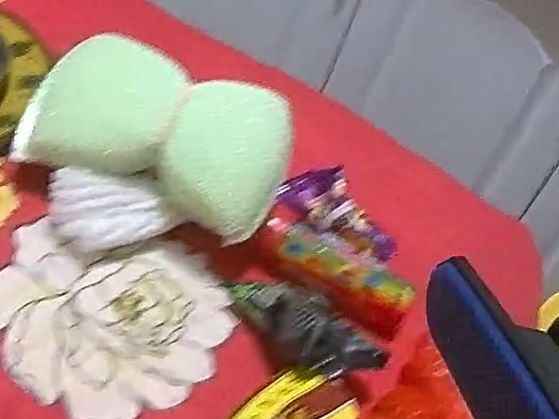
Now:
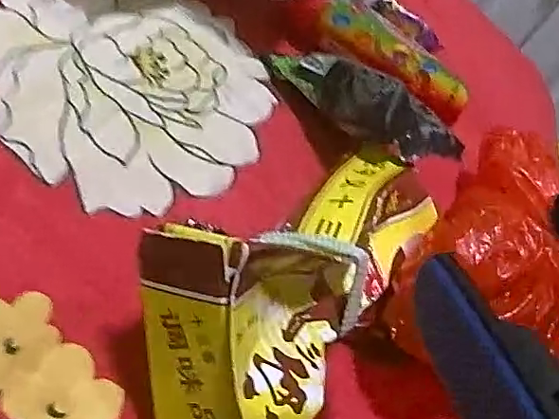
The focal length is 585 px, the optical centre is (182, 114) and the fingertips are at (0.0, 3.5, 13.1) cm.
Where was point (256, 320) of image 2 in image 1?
out of view
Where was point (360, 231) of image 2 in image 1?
out of view
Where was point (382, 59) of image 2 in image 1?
[331, 278]
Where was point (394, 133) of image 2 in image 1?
[312, 360]
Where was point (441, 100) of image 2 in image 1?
[384, 307]
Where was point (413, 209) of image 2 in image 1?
[323, 417]
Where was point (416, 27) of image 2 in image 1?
[371, 239]
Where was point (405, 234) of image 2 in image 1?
out of view
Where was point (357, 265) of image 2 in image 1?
out of view
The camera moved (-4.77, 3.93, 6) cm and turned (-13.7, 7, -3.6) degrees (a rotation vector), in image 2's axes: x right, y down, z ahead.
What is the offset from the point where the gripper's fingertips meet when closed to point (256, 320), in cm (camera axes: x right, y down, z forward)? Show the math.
In image 1: out of view, so can't triangulate
Estimated depth ≈ 11.1 cm
Right of the camera ≈ 1.5 cm
Down from the camera ≈ 4.1 cm
Offset = (right, down, depth) - fingertips = (1.5, 4.1, 11.1) - (0.0, 3.5, 13.1) = (1.5, 0.6, -2.0) cm
Between the fingers? yes
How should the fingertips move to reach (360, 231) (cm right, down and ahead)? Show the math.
In image 1: out of view, so can't triangulate
Estimated depth ≈ 14.3 cm
Right of the camera ≈ 4.6 cm
Down from the camera ≈ 3.0 cm
Offset = (right, down, depth) - fingertips = (4.6, 3.0, 14.3) - (0.0, 3.5, 13.1) = (4.6, -0.5, 1.2) cm
Between the fingers? maybe
